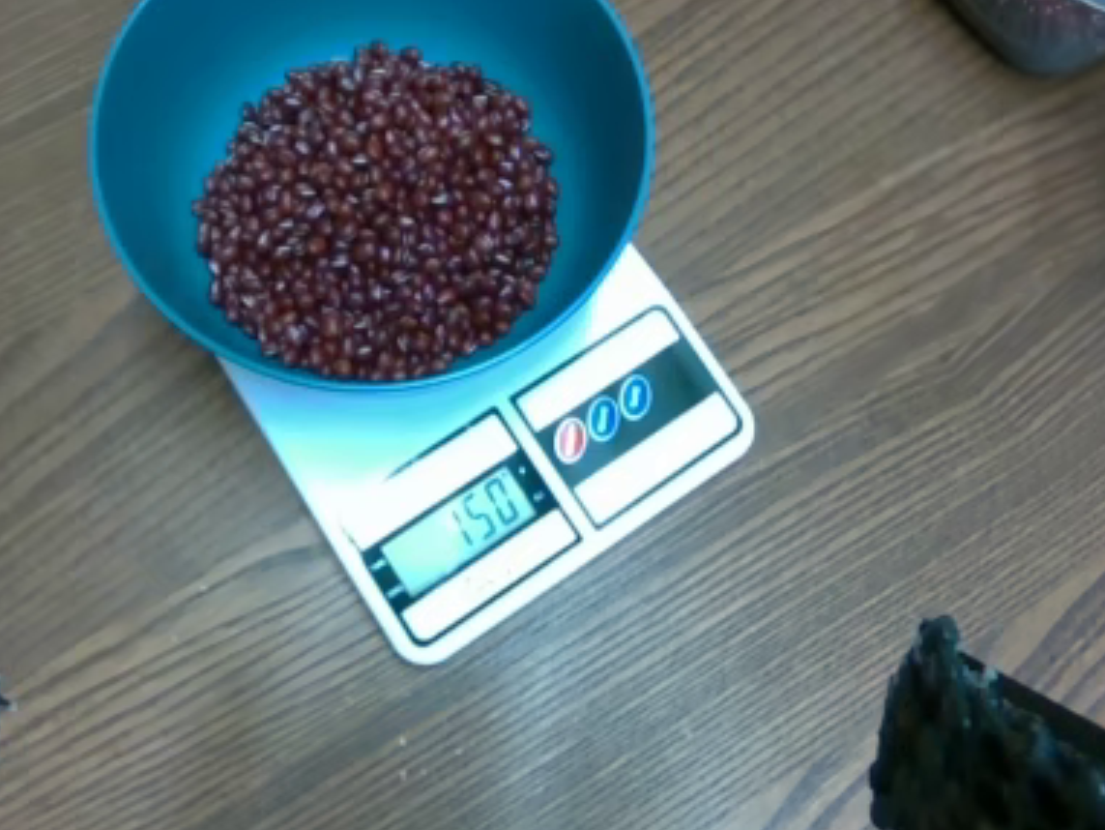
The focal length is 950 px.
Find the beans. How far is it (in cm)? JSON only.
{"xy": [378, 207], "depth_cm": 32.1}
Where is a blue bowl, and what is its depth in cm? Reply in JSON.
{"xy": [172, 91], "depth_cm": 31.3}
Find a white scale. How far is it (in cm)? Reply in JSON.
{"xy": [636, 410], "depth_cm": 34.1}
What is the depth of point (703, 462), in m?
0.339
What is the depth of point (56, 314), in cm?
36.9
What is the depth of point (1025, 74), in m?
0.409
